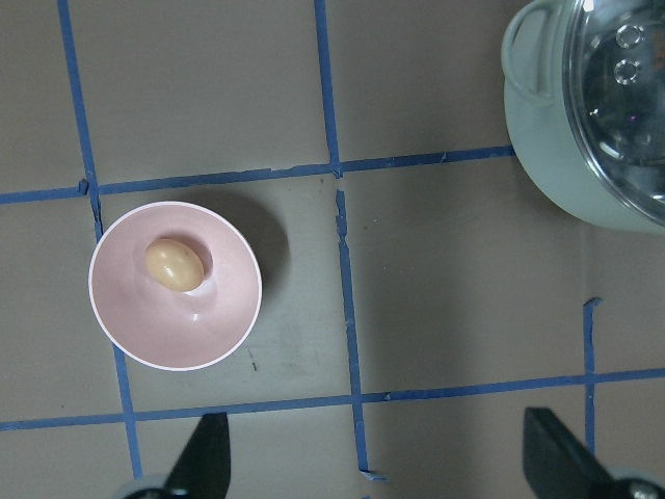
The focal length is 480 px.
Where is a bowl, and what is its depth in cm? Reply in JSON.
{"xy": [208, 332], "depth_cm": 46.7}
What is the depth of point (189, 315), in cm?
47.8
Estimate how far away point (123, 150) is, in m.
0.467
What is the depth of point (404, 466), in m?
0.510
